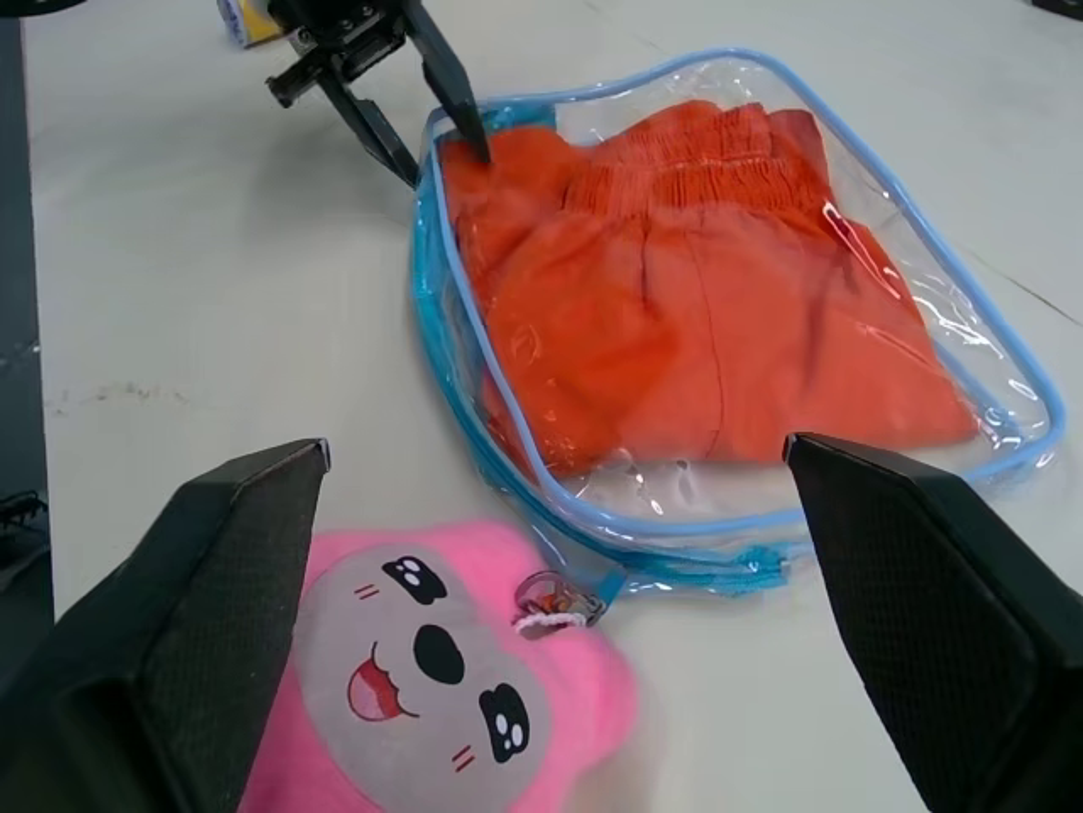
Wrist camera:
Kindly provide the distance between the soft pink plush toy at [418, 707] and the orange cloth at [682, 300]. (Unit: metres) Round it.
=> Estimated: 0.17 metres.
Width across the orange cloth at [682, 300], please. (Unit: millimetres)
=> That'd be about 166 millimetres.
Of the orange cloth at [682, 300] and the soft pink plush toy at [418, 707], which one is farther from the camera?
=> The orange cloth is deeper.
